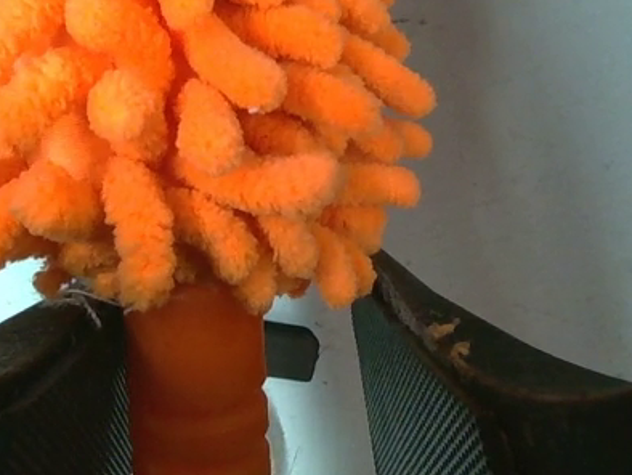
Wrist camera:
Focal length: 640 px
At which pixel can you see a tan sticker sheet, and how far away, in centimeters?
can't see any tan sticker sheet
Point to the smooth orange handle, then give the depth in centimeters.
198,427, 10.8 cm
